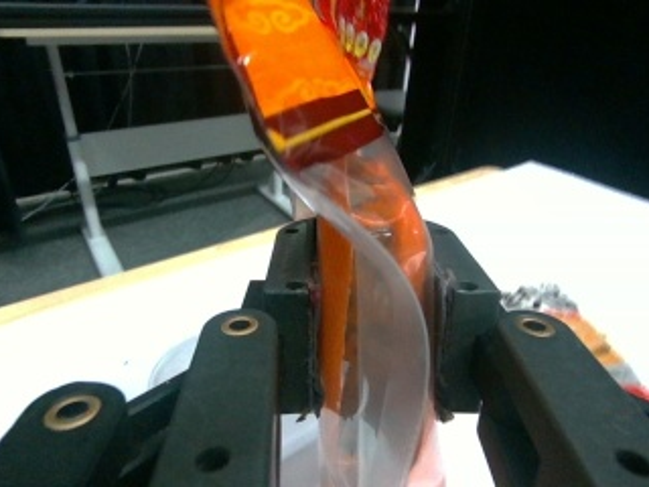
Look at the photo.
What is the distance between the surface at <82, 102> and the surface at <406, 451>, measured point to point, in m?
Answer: About 1.75 metres, straight-line.
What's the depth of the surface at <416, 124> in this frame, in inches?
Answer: 61 inches, roughly.
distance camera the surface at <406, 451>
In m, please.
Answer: Approximately 0.08 metres.
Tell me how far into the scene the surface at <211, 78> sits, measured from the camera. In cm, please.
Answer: Maybe 175 centimetres.
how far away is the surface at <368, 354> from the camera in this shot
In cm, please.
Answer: It's 8 centimetres away.
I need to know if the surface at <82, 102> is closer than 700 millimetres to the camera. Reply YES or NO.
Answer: NO
